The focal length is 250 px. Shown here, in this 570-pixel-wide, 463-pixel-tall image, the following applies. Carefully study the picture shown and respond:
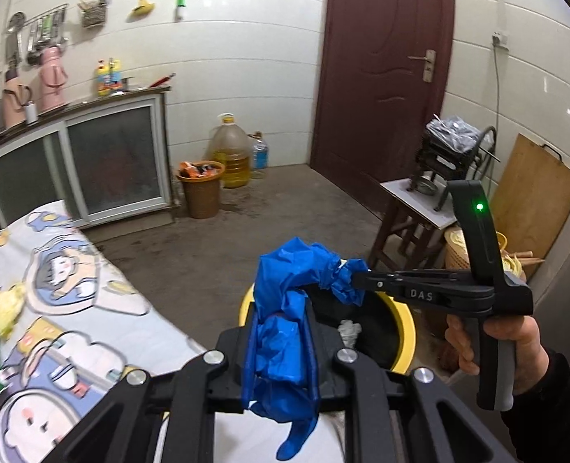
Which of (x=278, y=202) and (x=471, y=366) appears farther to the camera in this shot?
(x=278, y=202)

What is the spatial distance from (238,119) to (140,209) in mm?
988

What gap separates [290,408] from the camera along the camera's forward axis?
0.254ft

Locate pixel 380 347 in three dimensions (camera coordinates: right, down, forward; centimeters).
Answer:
(17.8, 21.1, 40.7)

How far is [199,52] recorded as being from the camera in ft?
4.258

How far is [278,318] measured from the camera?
99 millimetres

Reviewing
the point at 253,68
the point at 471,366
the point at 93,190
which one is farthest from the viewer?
the point at 253,68

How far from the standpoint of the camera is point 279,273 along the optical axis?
11.3 centimetres

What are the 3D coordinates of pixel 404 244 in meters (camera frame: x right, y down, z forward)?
(0.649, 0.063, 1.266)

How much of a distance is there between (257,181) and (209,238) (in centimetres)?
72.5

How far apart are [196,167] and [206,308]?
0.842m

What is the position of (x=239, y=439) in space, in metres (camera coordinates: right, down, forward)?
(-0.040, 0.185, 0.166)

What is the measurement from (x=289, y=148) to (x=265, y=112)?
1.312 feet

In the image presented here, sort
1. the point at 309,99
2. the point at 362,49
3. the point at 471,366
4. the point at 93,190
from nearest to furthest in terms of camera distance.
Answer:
1. the point at 471,366
2. the point at 93,190
3. the point at 362,49
4. the point at 309,99

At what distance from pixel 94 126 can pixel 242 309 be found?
1117mm

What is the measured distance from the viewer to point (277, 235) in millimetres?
1329

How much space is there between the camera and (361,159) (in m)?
1.619

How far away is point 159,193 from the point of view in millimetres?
1209

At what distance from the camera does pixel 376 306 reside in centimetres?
43.2

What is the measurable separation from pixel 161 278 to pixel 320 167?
1534 mm

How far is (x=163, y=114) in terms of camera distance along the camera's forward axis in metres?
0.974

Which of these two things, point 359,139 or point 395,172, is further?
point 359,139

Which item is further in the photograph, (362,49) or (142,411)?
(362,49)
